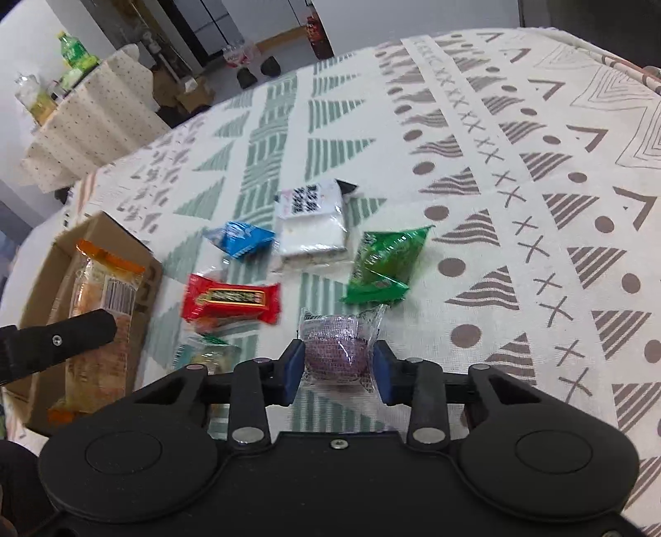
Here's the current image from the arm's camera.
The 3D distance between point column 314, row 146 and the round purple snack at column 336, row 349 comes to 0.238 metres.
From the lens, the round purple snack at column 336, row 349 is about 0.130 metres away.
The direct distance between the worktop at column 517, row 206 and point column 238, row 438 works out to 0.215 metres.
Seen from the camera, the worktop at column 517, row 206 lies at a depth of 0.189 metres.
